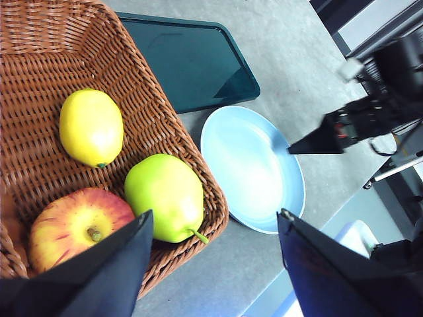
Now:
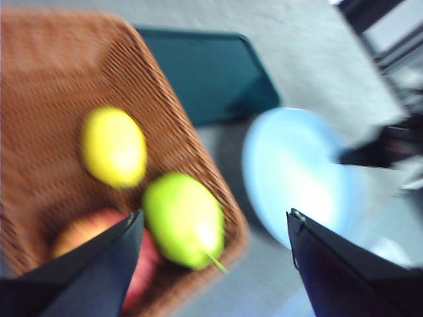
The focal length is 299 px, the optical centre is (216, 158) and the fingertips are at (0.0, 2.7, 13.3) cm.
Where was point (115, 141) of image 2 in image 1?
[94, 120]
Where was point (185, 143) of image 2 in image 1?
[167, 126]
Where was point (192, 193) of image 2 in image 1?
[175, 171]
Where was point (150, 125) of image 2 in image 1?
[130, 108]
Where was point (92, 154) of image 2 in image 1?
[71, 134]
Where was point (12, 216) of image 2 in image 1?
out of view
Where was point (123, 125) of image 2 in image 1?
[101, 104]
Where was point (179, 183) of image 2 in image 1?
[162, 163]
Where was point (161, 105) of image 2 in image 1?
[142, 88]
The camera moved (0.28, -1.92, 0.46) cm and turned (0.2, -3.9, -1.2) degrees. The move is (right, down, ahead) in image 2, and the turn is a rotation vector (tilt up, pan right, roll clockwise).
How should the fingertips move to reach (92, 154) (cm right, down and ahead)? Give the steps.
Match in image 1: (71, 134)
Lens distortion: small
With the camera's turn undone = (71, 134) rotated by (-0.2, 3.9, 1.2) degrees = (96, 133)
Shift in y = 133 − 154 = -21 px
Pixels from centre = 133 − 158 = -25 px
Depth = (focal length × move down − pixels from centre × move ahead) ÷ shift = (299 × (-1.92) − (-25) × 0.46) ÷ (-21) = (-574.08 − (-11.5)) ÷ (-21) = -562.58 ÷ (-21) = 26.8 cm
Right of the camera = (x − centre x) × depth ÷ focal length = (92 − 216) × 26.8 ÷ 299 = -11.1 cm
Down from the camera = (y − centre y) × depth ÷ focal length = (154 − 158) × 26.8 ÷ 299 = -0.4 cm
Offset = (right, down, depth) − fingertips = (-11.1, -0.4, 26.8) − (0.0, 2.7, 13.3) = (-11.1, -3.1, 13.5) cm
Between the fingers? no
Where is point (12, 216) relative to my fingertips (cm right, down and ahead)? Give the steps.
Match in image 1: out of view, so can't triangulate
Estimated depth ≈ 21.3 cm
Right of the camera = (x − centre x) × depth ÷ focal length = (12 − 216) × 21.3 ÷ 299 = -14.5 cm
Down from the camera = (y − centre y) × depth ÷ focal length = (216 − 158) × 21.3 ÷ 299 = 4.1 cm
Offset = (right, down, depth) − fingertips = (-14.5, 4.1, 21.3) − (0.0, 2.7, 13.3) = (-14.5, 1.4, 8.0) cm
Between the fingers? no
